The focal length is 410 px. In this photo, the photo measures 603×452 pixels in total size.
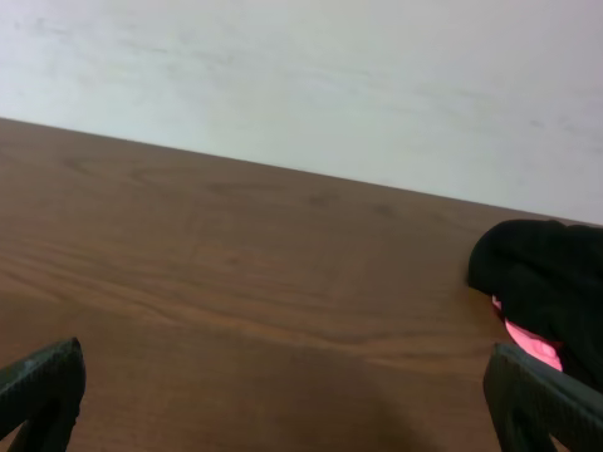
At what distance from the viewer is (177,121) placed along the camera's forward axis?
60.2cm

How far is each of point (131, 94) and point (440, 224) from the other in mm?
475

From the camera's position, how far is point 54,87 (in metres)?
0.593

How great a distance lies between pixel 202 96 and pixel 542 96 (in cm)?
45.6

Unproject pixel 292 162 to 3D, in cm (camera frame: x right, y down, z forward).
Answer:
(-1.5, -9.6, 61.8)

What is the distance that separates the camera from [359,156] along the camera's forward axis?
0.604 metres

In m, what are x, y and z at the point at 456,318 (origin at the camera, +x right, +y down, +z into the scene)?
(0.143, 0.085, 0.382)

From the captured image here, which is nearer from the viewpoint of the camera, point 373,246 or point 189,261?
point 189,261

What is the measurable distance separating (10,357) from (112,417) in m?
0.089

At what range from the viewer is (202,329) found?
0.319m

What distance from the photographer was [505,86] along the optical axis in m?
0.536

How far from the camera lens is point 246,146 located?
2.007 feet

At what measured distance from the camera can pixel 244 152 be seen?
617 mm

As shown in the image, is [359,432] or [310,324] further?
[310,324]

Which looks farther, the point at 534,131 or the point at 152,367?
the point at 534,131

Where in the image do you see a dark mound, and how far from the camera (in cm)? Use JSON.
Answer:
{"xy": [589, 295], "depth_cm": 37.5}

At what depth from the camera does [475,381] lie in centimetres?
32.0

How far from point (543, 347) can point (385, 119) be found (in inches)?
13.62
